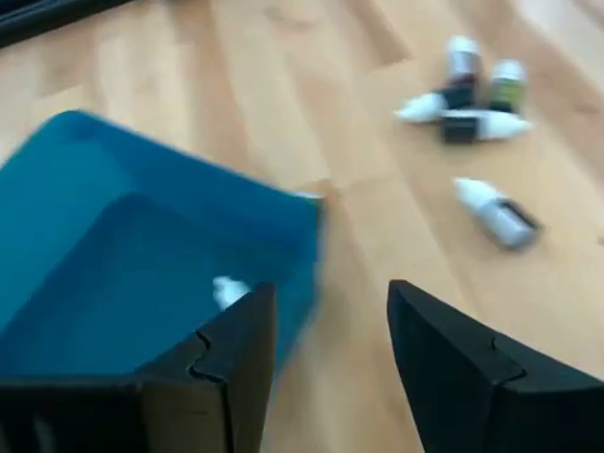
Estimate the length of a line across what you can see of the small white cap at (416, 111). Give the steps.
Physical size ≈ 2.8 cm
Edge pixels: (400, 118), (444, 102)
Size in pixels = sqrt((444 - 400)^2 + (118 - 102)^2) = 47 px
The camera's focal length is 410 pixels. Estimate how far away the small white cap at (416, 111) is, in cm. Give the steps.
Depth = focal length * physical size / size in pixels = 410 * 2.8 / 47 = 24.4 cm
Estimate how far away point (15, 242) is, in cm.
24.2
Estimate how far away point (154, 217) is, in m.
0.27
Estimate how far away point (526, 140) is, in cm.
24.6
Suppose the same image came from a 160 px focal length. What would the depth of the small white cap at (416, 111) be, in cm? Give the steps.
Depth = focal length * physical size / size in pixels = 160 * 2.8 / 47 = 9.5 cm
